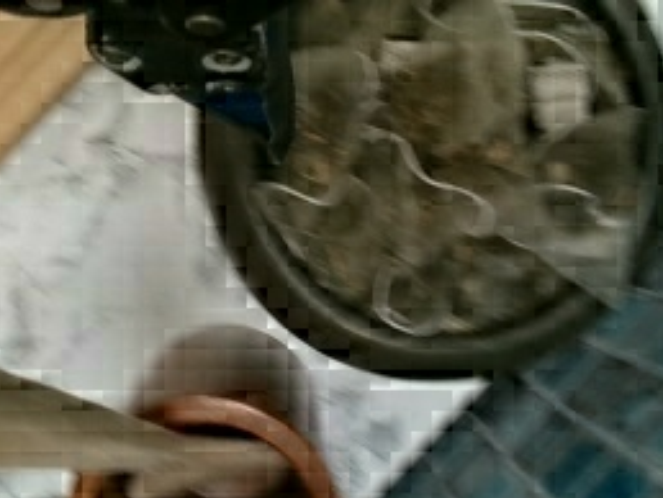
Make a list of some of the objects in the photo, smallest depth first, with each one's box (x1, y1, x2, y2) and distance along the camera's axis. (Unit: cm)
tea bag: [380, 0, 524, 167], 23.0 cm
tea bag: [535, 105, 648, 216], 24.2 cm
tea bag: [434, 151, 542, 239], 24.3 cm
tea bag: [529, 62, 594, 133], 24.3 cm
tea bag: [280, 46, 378, 198], 24.4 cm
tea bag: [252, 185, 319, 262], 24.5 cm
tea bag: [511, 3, 630, 108], 24.6 cm
tea bag: [357, 128, 427, 264], 24.8 cm
tea bag: [535, 187, 632, 305], 24.9 cm
tea bag: [308, 177, 383, 303], 25.3 cm
tea bag: [373, 259, 457, 336], 25.8 cm
tea bag: [447, 239, 565, 331], 26.1 cm

